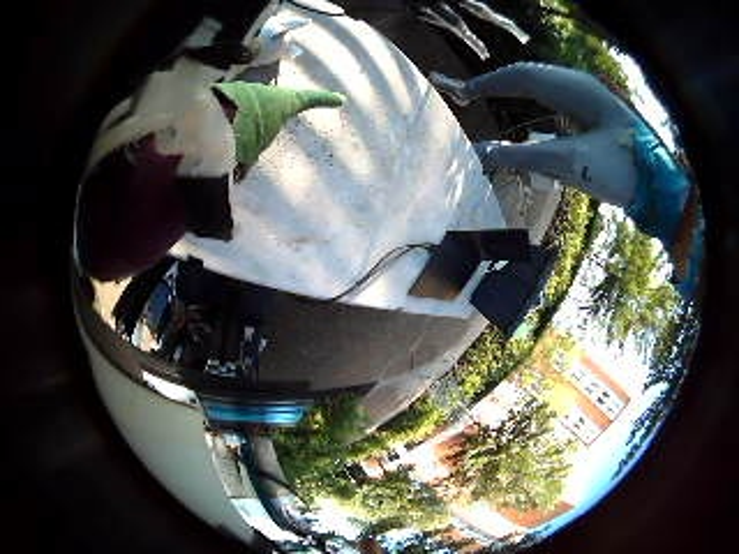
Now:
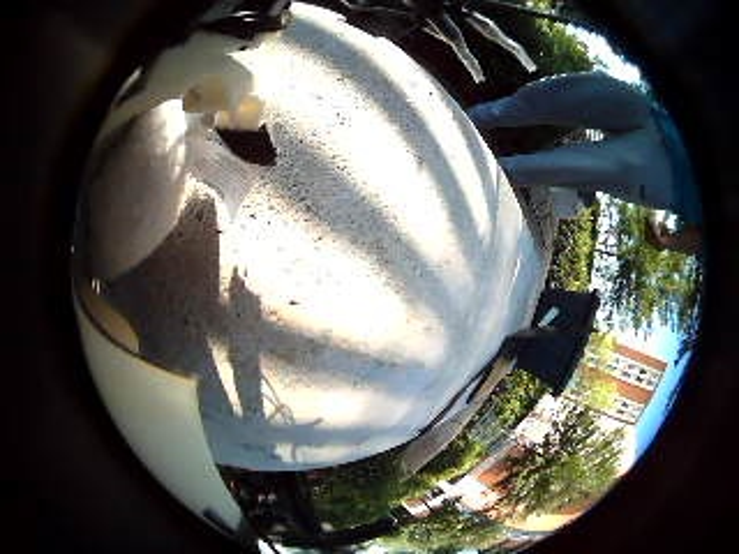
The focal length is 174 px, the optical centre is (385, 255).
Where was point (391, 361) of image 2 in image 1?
[331, 151]
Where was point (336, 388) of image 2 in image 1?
[297, 152]
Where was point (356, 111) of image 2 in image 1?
[337, 47]
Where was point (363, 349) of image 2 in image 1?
[317, 133]
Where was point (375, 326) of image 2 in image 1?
[326, 123]
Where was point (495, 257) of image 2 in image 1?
[421, 136]
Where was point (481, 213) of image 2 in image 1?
[405, 101]
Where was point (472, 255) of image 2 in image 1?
[395, 119]
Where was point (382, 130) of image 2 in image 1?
[346, 53]
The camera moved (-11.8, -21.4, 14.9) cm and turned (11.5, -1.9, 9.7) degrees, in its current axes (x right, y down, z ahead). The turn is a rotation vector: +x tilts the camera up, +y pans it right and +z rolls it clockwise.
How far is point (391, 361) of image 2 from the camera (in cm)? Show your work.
Match in image 1: (331, 151)
Lens distortion: too large to triangulate
Estimated depth ≈ 15.8 cm
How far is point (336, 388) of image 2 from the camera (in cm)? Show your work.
Match in image 1: (297, 152)
Lens distortion: too large to triangulate
Estimated depth ≈ 12.9 cm
